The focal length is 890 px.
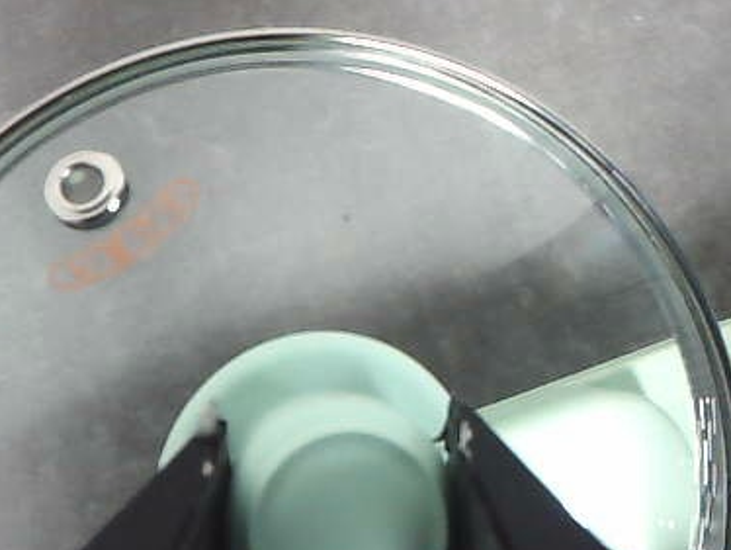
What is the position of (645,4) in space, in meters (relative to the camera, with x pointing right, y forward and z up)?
(0.122, 0.388, 0.118)

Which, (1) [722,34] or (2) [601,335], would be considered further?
(1) [722,34]

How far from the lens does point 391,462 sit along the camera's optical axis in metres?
0.11

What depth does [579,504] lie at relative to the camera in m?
0.27

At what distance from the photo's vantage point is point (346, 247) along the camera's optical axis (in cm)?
35.6

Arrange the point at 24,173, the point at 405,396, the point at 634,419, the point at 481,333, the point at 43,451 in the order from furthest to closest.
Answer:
the point at 481,333 → the point at 43,451 → the point at 634,419 → the point at 24,173 → the point at 405,396

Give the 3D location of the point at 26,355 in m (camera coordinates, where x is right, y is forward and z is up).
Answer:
(-0.128, 0.334, -0.030)

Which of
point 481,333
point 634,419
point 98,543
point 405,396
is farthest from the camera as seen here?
point 481,333

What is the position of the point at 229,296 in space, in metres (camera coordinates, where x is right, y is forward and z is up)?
(-0.053, 0.347, -0.008)

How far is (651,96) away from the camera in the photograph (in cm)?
38.2

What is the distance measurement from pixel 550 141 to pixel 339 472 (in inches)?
3.29

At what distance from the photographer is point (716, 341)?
16.4 cm

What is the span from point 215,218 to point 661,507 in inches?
7.48

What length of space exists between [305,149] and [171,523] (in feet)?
0.91

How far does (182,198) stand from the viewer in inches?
13.63

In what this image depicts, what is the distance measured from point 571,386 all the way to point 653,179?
128mm

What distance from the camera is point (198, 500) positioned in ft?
0.32

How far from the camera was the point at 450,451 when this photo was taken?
0.11 metres

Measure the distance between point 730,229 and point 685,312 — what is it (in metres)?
0.24

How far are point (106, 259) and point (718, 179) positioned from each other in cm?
25.5

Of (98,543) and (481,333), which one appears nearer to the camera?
(98,543)

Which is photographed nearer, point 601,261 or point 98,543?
point 98,543

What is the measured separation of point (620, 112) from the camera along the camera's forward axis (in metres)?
0.38
